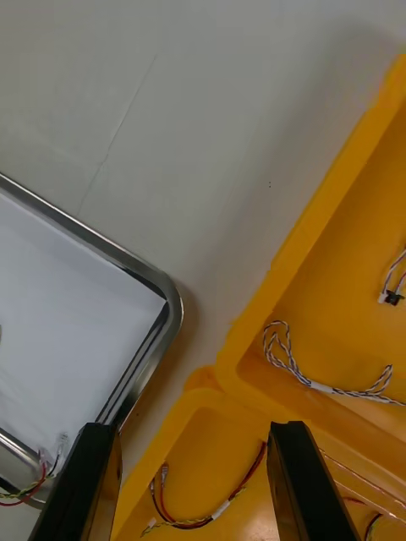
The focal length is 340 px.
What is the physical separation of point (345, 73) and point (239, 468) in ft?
1.177

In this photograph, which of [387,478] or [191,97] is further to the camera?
[191,97]

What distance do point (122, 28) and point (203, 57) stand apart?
0.077 metres

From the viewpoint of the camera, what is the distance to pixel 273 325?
0.288 m

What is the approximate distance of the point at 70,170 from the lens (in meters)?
0.305

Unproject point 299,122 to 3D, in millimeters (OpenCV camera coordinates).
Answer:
(86, -124, 278)

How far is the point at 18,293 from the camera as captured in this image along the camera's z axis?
0.320 m

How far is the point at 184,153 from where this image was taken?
29.2 cm

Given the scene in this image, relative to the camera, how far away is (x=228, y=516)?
1.040ft

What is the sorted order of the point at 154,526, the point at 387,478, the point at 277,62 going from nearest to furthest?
1. the point at 387,478
2. the point at 277,62
3. the point at 154,526

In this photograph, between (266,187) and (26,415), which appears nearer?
(266,187)

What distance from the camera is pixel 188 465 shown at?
31.7 centimetres

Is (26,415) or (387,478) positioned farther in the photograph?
(26,415)

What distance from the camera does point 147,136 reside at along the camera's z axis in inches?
11.56

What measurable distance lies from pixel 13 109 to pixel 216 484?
40.1 centimetres

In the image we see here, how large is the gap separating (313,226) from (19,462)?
1.140ft

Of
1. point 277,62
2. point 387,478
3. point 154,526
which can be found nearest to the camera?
point 387,478

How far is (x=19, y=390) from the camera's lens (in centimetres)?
33.0

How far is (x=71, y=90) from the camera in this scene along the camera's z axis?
0.297 metres

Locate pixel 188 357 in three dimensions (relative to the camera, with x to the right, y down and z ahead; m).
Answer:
(-0.007, 0.081, 0.309)

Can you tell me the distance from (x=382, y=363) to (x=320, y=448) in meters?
0.100

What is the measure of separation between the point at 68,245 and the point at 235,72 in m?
0.212

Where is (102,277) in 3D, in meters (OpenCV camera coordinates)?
(-0.086, 0.007, 0.308)
